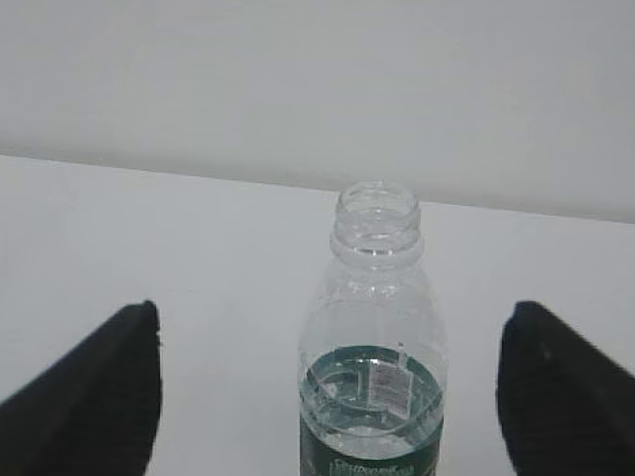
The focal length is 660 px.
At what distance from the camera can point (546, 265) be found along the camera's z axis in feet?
1.58

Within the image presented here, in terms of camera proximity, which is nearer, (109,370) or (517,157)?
(109,370)

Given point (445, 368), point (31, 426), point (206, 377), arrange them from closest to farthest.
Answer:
point (31, 426), point (445, 368), point (206, 377)

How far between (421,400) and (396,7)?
0.33 meters

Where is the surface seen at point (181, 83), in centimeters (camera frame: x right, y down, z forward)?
(-11.7, -13.3, 56.5)

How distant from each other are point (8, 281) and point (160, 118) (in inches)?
7.65

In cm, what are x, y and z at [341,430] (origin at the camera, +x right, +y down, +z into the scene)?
(0.9, 7.2, 25.6)

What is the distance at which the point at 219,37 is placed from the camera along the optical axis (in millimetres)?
533

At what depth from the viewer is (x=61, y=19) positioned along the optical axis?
0.55 meters

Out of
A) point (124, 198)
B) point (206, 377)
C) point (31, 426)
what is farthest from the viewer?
point (124, 198)

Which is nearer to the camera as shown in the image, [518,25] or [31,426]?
[31,426]

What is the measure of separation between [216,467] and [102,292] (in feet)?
0.54

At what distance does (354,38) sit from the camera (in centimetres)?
51.0

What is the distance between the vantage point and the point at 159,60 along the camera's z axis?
0.56 meters

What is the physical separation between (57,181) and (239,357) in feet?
0.89

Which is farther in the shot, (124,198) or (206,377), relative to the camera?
(124,198)

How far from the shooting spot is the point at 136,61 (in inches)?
22.11

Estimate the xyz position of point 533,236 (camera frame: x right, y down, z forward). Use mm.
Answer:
(166, -1, 510)

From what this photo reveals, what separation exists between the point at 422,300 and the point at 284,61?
337mm

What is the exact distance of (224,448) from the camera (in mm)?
358

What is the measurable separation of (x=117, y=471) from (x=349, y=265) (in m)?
0.14

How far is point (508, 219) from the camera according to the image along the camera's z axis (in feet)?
1.75

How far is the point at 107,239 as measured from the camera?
509mm
